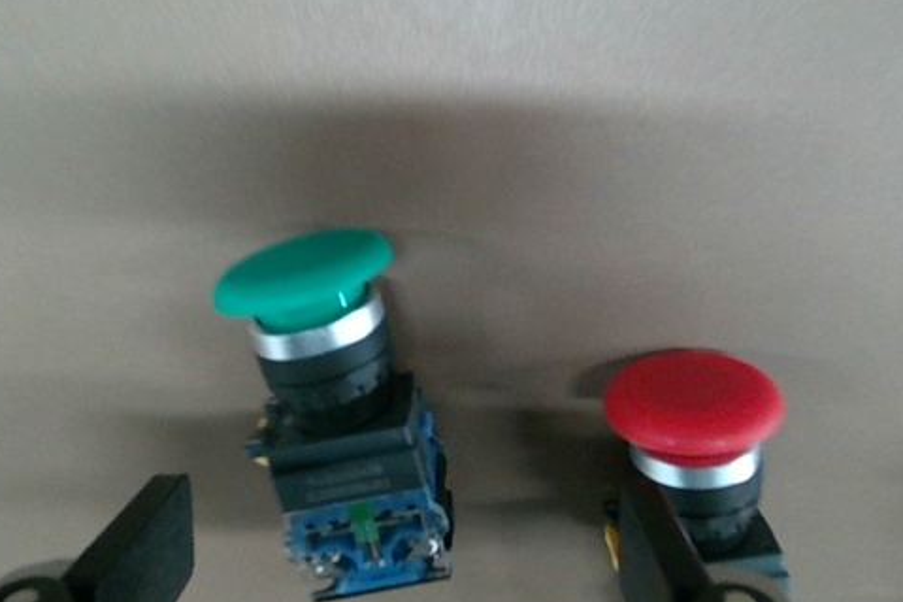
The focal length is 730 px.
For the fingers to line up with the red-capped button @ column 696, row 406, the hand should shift 6.4 cm right.
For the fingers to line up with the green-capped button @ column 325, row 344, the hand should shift 1.8 cm left.
